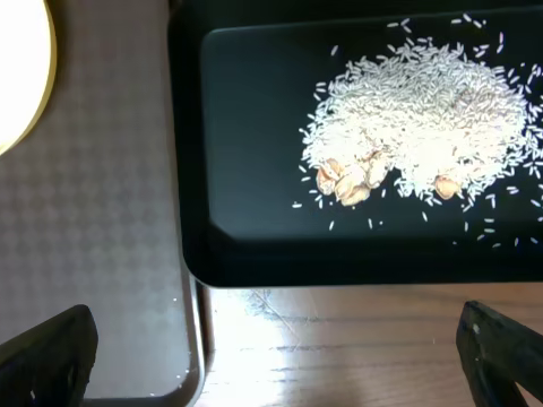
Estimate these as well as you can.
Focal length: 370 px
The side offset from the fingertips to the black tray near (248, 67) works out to 1.6 cm left.
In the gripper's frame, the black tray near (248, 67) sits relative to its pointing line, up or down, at 5.0 cm up.
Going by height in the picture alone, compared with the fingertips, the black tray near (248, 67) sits higher.
